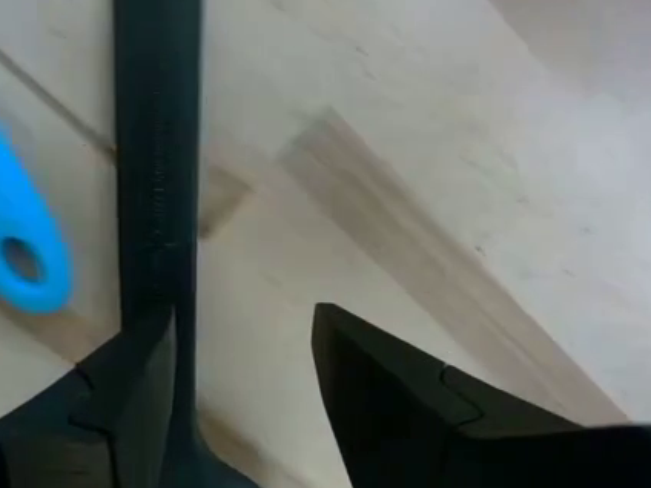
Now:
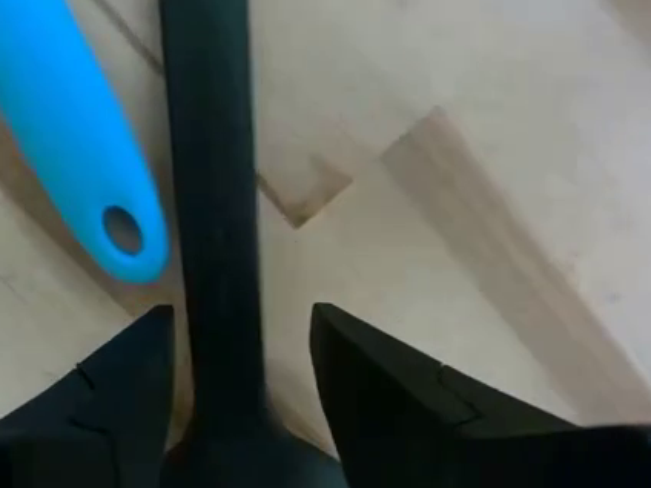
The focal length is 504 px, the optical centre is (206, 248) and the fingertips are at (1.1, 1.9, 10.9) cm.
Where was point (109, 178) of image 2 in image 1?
[2, 210]
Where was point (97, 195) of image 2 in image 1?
out of view
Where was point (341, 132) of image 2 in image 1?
[234, 140]
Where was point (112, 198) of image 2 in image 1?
[8, 230]
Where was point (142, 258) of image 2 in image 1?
[45, 288]
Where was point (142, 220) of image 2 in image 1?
[41, 250]
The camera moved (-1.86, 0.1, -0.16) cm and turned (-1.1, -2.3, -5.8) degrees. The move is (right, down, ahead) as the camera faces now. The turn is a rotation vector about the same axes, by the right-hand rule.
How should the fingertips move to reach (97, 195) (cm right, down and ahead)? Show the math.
Same point in image 1: out of view, so can't triangulate
Estimated depth: about 11.1 cm
Right of the camera = (x - centre x) * depth / focal length = (97 - 206) * 11.1 / 504 = -2.4 cm
Down from the camera = (y - centre y) * depth / focal length = (195 - 248) * 11.1 / 504 = -1.2 cm
From the fingertips = (right, down, depth) - fingertips = (-2.4, -1.2, 11.1) - (1.1, 1.9, 10.9) = (-3.5, -3.1, 0.2) cm
If I closed now, would that point be between the fingertips? no
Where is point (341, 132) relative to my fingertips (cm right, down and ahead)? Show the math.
Same point in image 1: (234, 140)
Lens distortion: small
Without the rotation = (234, 140) rotated by (1.1, 2.3, 5.8) degrees = (266, 134)
Parallax in x = 266 - 341 = -75 px
Pixels from centre = 266 - 206 = 60 px
Depth = (focal length * move right - pixels from centre * move ahead) / parallax = (504 * (-1.86) - 60 * (-0.16)) / (-75) = (-937.44 - (-9.6)) / (-75) = -927.84 / (-75) = 12.4 cm
Right of the camera = (x - centre x) * depth / focal length = (341 - 206) * 12.4 / 504 = 3.3 cm
Down from the camera = (y - centre y) * depth / focal length = (132 - 248) * 12.4 / 504 = -2.9 cm
From the fingertips = (right, down, depth) - fingertips = (3.3, -2.9, 12.4) - (1.1, 1.9, 10.9) = (2.2, -4.8, 1.5) cm
If I closed now, would that point be between the fingertips? no
